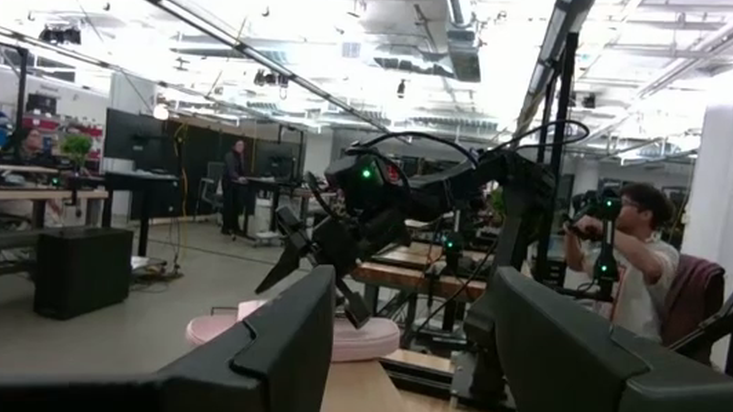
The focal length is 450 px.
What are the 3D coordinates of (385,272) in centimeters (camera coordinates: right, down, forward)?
(8.1, 28.4, 191.4)

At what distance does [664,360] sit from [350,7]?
15.466 ft

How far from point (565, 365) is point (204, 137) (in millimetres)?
5476

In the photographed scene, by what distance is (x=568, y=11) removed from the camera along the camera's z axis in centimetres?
219.6

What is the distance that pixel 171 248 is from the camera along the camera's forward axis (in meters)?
5.26

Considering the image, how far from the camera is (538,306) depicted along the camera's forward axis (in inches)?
3.11

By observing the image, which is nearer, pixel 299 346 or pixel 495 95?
pixel 299 346

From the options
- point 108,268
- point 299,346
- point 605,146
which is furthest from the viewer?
point 605,146

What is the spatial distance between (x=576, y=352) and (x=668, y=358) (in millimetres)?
12

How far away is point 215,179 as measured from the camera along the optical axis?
210.57 inches

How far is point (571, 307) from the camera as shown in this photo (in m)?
0.08

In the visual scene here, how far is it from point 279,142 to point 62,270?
289.8cm

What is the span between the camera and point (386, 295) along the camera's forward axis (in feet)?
7.46

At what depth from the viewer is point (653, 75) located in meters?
4.40

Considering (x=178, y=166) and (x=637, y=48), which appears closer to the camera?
(x=637, y=48)

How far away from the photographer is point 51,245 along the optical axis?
310.8 cm

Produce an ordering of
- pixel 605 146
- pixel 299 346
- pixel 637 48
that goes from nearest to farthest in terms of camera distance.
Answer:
pixel 299 346
pixel 637 48
pixel 605 146

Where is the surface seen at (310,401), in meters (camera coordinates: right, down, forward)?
(-0.010, 0.037, 0.084)

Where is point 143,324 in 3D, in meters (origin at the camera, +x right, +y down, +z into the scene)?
(-1.574, 0.840, 3.180)

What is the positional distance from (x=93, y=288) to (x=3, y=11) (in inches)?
131.62

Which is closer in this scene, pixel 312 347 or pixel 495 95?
pixel 312 347

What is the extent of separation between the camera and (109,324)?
307.7 cm

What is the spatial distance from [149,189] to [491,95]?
12.389ft
